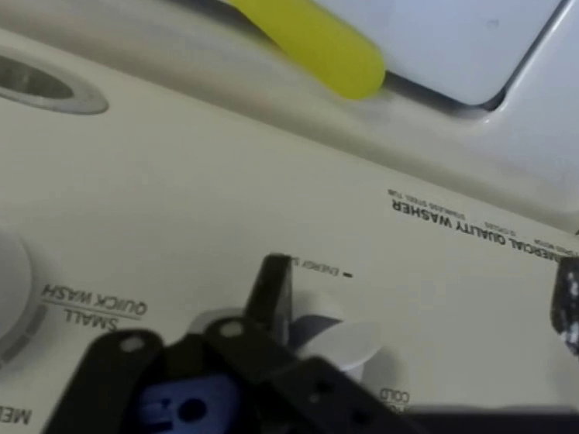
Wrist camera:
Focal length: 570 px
straight-line distance the spot at (176,271) to the smaller knob near (343,342):
5 cm
farther from camera (the yellow-green utensil near (302,27) vs the smaller knob near (343,342)):
the yellow-green utensil
depth at the spot at (176,271):
16 cm
depth to the spot at (284,370):
10 cm
shallower of the spot at (388,262) and the spot at (360,390):
the spot at (360,390)
Euclidean distance the yellow-green utensil near (302,27) to the spot at (388,262):
9 cm
the spot at (275,222) camera distance:
18 cm
